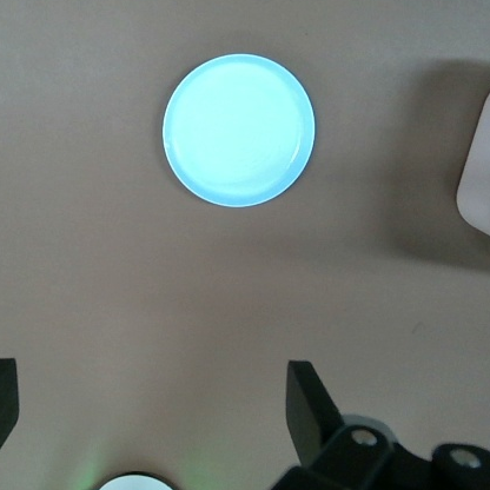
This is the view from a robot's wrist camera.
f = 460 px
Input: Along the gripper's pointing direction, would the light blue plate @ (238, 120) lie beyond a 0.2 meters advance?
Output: yes
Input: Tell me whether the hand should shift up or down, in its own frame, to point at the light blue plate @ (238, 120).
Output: up
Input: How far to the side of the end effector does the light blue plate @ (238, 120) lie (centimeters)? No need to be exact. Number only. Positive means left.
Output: -8
